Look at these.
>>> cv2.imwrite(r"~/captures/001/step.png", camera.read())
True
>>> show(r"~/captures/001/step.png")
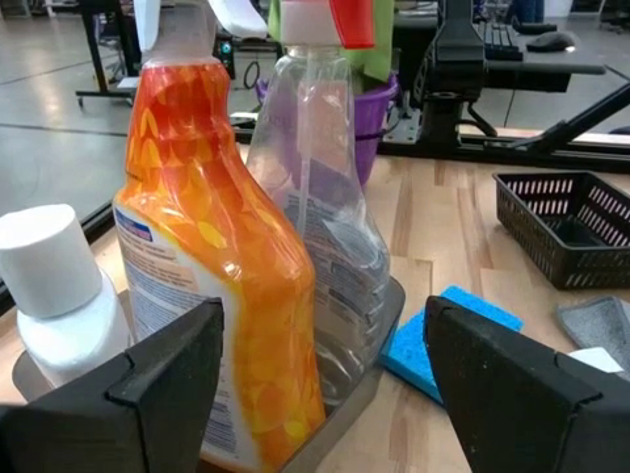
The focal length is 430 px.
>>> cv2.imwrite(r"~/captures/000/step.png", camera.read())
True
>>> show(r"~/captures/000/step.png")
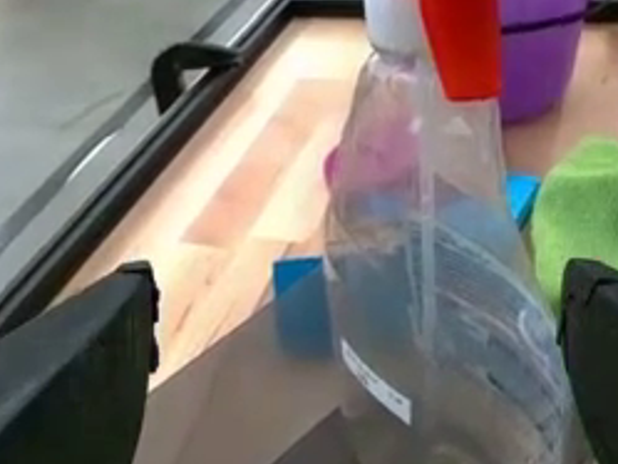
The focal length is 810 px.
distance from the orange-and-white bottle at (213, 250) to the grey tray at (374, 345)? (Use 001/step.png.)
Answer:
4.8in.
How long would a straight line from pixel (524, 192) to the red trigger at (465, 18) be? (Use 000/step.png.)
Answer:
13.1in.
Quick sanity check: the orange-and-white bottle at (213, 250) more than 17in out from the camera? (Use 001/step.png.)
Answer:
No.
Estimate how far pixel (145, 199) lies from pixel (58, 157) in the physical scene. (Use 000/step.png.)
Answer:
72.6in.
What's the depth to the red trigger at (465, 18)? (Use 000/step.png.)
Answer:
6.8in.
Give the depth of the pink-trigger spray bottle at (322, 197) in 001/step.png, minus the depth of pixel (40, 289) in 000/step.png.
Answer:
-10.7in.
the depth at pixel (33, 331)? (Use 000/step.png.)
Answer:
3.3in.
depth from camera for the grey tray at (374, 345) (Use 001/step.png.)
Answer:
10.0in.
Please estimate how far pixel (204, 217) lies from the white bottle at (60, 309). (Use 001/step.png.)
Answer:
2.8in.
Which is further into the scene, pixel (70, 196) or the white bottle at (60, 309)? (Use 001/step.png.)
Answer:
Pixel (70, 196).
